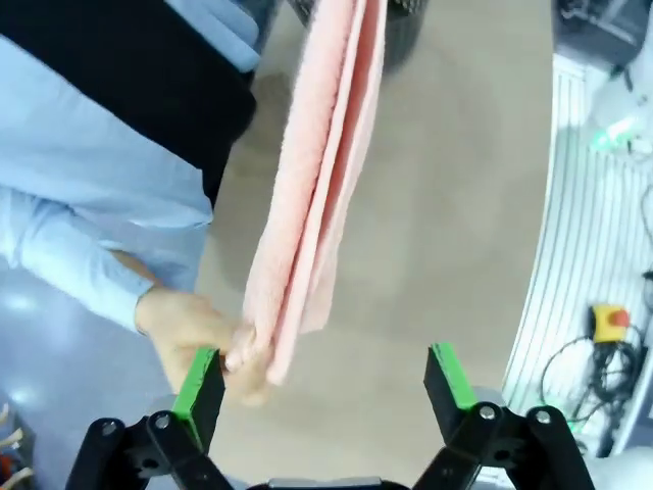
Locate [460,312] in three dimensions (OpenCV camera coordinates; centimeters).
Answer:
(23.2, 10.6, 59.8)

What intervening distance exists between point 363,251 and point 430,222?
12.6cm

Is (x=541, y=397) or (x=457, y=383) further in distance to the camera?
(x=541, y=397)

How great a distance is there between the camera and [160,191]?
536mm

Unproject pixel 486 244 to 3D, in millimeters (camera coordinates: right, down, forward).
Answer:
(278, -11, 599)

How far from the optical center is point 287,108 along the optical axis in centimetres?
67.1

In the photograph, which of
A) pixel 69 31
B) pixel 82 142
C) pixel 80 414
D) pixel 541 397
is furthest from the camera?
pixel 80 414

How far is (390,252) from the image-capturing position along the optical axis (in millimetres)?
624

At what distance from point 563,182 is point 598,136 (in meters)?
0.169

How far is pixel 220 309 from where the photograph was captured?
664 mm

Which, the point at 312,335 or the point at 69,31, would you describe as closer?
the point at 69,31

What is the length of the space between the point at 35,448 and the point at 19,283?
1.176 meters

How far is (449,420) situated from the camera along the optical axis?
10.6 cm

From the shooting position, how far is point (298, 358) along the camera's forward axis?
2.081ft

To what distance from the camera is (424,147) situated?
2.054ft

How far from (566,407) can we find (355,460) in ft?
1.653

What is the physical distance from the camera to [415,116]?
631 mm

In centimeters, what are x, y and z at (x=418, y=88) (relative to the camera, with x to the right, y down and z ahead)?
(17.5, -30.4, 63.3)

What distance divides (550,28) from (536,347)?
2.318 ft

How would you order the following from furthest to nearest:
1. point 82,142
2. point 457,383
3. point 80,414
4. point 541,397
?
point 80,414 → point 541,397 → point 82,142 → point 457,383

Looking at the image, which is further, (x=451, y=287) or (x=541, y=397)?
(x=541, y=397)

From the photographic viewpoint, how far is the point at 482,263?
59.8cm

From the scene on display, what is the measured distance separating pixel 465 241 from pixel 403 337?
0.643 feet
